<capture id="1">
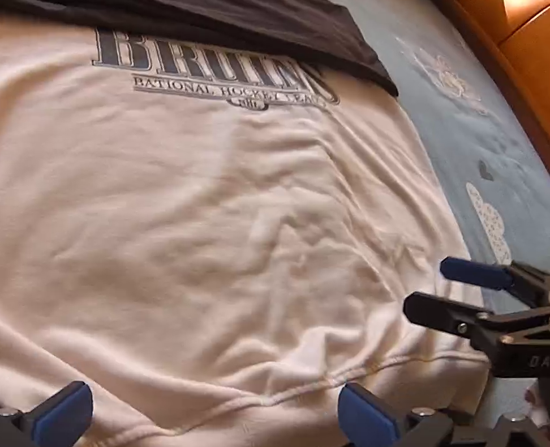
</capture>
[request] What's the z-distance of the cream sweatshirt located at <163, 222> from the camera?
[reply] Approx. 22.6 cm.
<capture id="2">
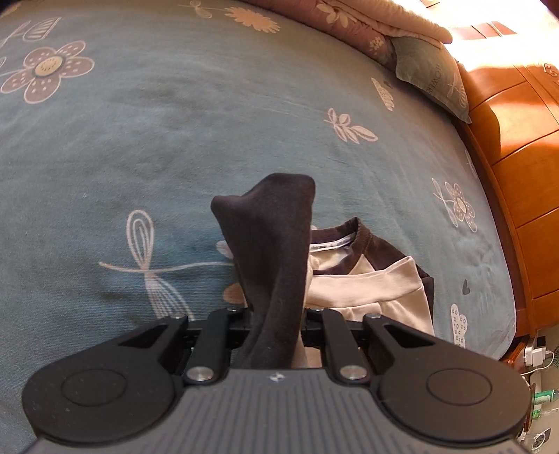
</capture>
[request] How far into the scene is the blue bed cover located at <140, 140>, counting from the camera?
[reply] Approx. 25.7 cm.
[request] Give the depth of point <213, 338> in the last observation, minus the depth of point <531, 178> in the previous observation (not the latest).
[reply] -60.9 cm.
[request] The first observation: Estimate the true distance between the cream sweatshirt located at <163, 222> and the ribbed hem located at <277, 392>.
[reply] Approx. 11.0 cm.
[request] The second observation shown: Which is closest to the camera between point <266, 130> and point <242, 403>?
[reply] Point <242, 403>.
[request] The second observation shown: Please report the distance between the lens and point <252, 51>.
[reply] Approx. 41.3 cm.
